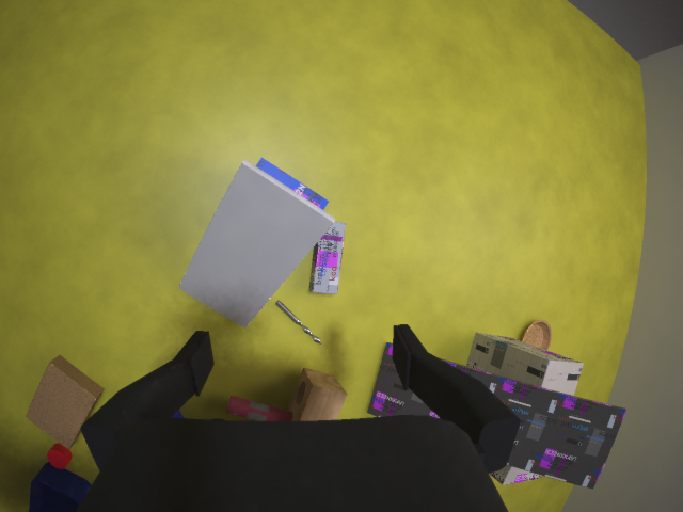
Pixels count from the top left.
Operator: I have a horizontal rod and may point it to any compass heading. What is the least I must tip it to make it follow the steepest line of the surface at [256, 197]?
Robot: about 42°
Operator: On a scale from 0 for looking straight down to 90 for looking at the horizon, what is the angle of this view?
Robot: about 16°
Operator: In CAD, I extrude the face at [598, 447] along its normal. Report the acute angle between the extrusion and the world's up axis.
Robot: about 48°
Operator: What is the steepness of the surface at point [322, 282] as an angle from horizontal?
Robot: about 0°
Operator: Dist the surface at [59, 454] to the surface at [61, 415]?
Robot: about 5.6 centimeters
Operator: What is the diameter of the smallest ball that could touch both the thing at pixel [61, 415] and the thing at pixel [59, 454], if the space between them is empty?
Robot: about 1.8 centimeters
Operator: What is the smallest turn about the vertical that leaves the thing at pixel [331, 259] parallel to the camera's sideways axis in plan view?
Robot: about 83°
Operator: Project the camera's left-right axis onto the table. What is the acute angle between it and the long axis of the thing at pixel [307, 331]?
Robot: about 46°
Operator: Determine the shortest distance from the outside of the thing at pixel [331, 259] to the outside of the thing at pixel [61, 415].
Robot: about 21.4 centimeters
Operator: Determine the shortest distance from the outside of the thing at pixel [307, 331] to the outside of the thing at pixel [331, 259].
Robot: about 2.4 centimeters
